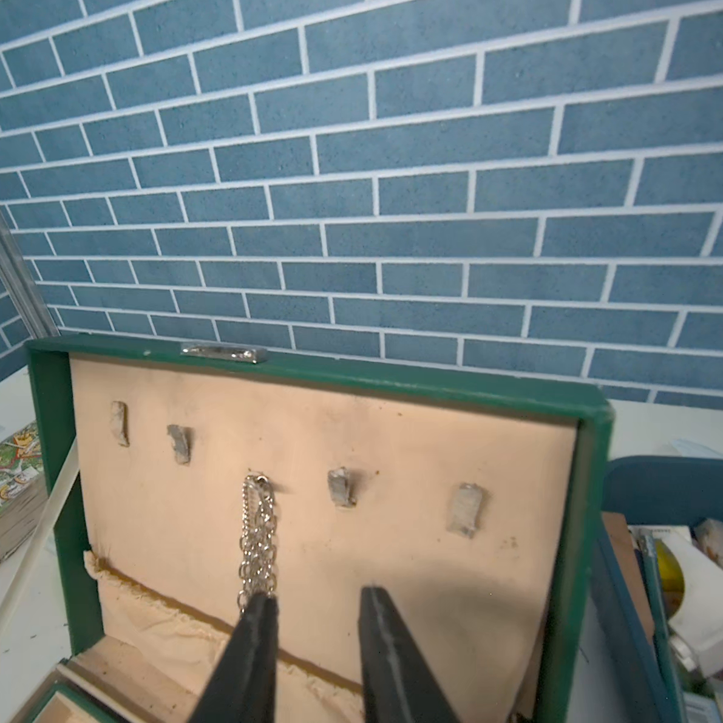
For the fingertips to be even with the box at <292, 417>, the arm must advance 7.5 cm.
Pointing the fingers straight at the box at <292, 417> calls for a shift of 0.7 cm to the left and 0.1 cm up.
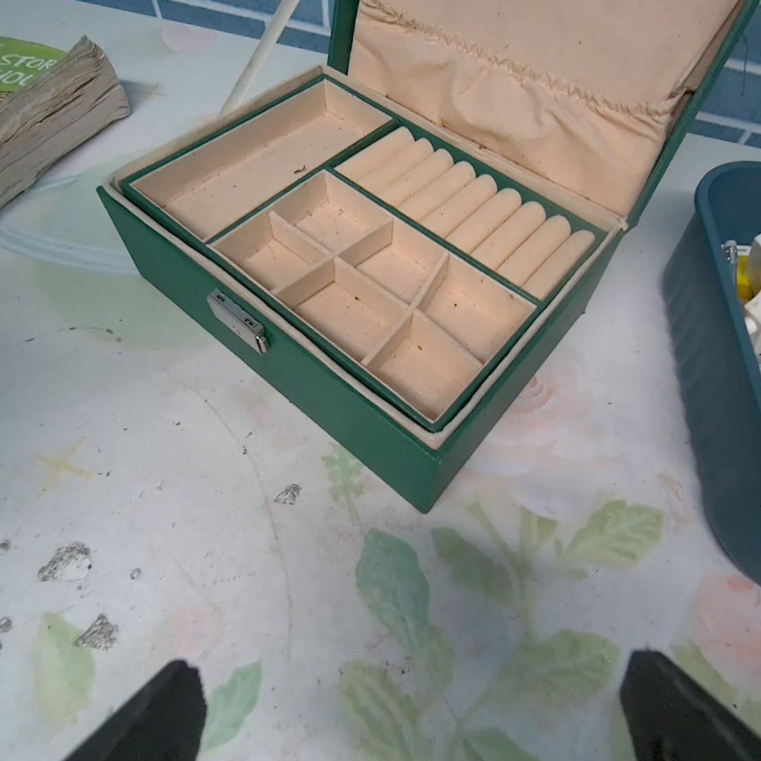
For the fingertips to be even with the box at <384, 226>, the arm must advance 20.8 cm.
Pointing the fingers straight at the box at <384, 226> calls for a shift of 1.2 cm to the left and 5.8 cm up.
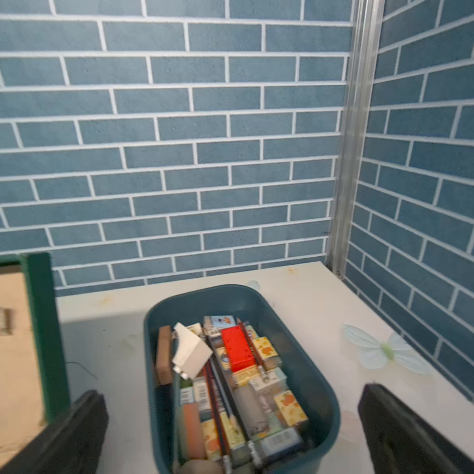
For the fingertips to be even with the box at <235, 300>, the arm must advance 28.0 cm.
